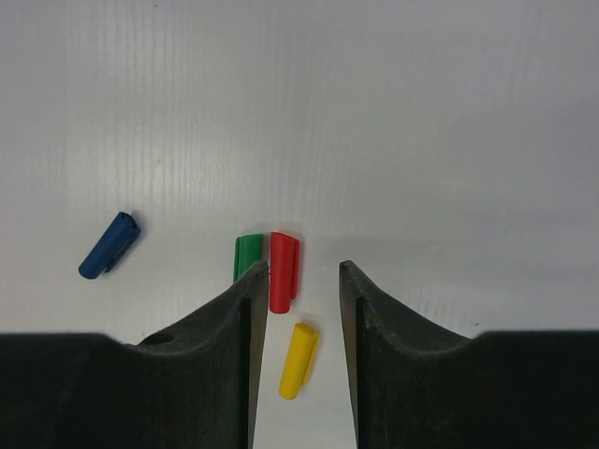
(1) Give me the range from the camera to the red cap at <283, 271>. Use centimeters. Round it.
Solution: Its depth is about 19 centimeters.
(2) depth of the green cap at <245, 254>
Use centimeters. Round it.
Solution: It's roughly 19 centimeters from the lens.
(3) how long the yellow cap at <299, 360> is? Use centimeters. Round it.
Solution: About 4 centimeters, I think.
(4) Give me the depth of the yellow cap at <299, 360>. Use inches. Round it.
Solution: 8 inches from the camera.
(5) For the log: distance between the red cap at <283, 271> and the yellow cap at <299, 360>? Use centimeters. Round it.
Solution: About 5 centimeters apart.
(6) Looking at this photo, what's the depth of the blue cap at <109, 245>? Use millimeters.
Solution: The blue cap at <109, 245> sits about 192 millimeters away.
